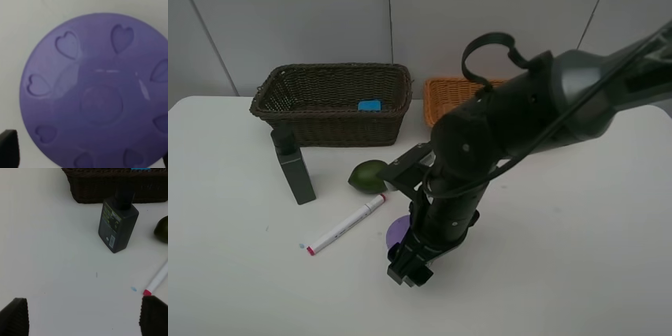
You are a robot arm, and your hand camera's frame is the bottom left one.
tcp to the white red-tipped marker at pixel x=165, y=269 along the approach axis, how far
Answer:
25.4cm.
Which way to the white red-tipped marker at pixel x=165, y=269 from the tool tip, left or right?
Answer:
Right.
